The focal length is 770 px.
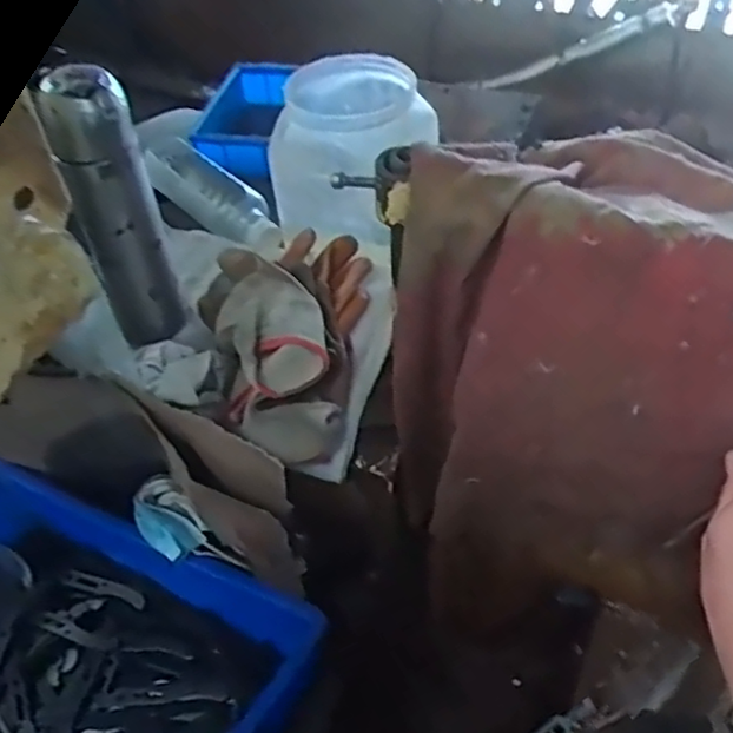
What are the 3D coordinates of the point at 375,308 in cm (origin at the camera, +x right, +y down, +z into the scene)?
(0.8, -5.0, 66.2)

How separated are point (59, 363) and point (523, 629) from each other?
0.439 m

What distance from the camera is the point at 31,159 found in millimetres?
453

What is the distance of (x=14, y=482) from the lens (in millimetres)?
769

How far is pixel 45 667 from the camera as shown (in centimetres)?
73.9

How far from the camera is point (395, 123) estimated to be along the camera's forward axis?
2.279ft

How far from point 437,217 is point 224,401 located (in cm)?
22.7

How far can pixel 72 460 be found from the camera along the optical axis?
2.506 ft

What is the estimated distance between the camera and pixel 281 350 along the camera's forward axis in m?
0.596

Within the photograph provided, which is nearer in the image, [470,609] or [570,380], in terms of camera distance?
[570,380]

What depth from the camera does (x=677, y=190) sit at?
56.7 centimetres

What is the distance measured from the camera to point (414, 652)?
0.641 meters

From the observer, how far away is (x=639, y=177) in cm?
57.1

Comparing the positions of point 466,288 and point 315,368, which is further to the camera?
point 315,368

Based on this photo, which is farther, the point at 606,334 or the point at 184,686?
the point at 184,686

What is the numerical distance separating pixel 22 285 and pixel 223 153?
508 millimetres

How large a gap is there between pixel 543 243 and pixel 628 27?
1918 mm

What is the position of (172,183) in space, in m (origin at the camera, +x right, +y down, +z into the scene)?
(-0.229, -0.216, 0.913)

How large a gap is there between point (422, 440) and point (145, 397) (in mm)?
212

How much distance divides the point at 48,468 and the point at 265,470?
34.1cm

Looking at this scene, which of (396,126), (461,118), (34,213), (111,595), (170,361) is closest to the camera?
(34,213)

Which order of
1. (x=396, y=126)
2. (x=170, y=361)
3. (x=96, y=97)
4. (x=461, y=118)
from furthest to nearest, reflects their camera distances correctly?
(x=461, y=118) > (x=396, y=126) > (x=170, y=361) > (x=96, y=97)

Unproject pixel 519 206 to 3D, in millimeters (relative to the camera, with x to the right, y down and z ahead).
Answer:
(97, -102, 493)
